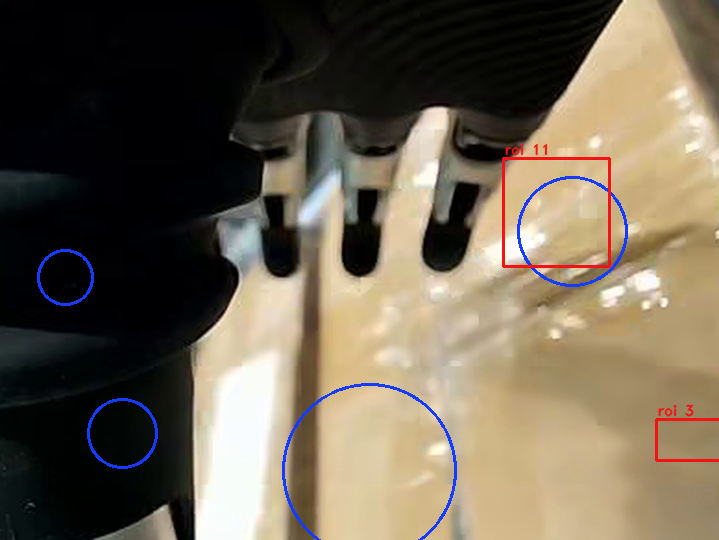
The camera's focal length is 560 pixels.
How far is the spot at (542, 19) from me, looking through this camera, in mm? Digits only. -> 86
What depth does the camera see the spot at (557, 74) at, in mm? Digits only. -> 97
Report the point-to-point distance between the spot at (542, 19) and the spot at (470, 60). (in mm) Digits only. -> 10
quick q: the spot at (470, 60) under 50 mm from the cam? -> Nope
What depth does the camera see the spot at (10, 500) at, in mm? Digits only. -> 60
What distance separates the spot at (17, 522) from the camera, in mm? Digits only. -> 61
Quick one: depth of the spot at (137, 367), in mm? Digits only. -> 58
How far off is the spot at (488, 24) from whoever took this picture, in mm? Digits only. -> 83
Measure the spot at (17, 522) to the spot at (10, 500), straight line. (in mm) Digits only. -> 4
